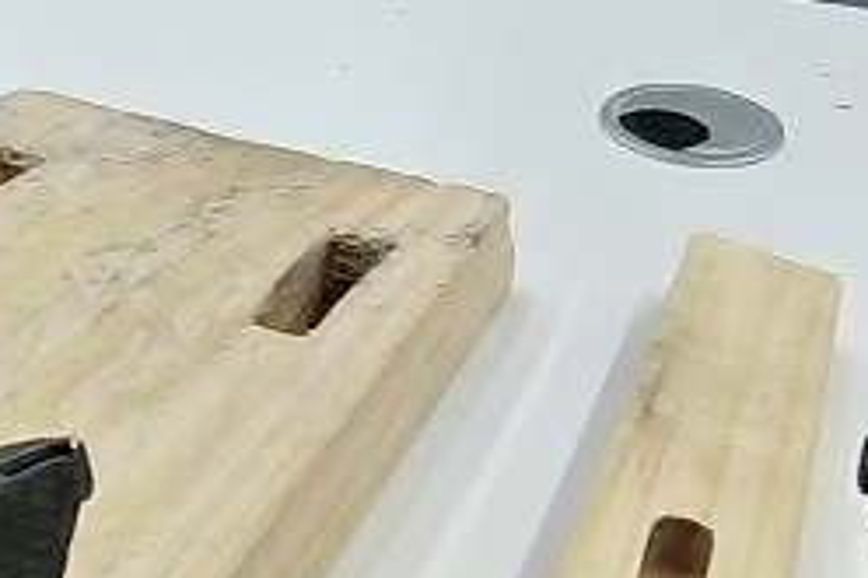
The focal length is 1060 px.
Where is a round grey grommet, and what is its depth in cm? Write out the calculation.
Pixel: (670, 124)
Opposite edges: (603, 126), (782, 126)
Size in the image = 782 - 603 = 179 px
Actual size ≈ 5.9 cm
Distance = focal length * actual size / size in the image = 1060 * 5.9 / 179 = 34.9 cm
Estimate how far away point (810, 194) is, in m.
0.32
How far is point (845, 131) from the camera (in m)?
0.35
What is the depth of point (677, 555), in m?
0.18
